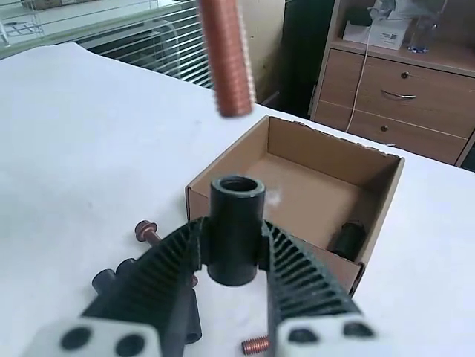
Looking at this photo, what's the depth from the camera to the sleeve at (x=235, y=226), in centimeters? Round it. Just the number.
12
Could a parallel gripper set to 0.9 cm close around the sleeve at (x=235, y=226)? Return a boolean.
false
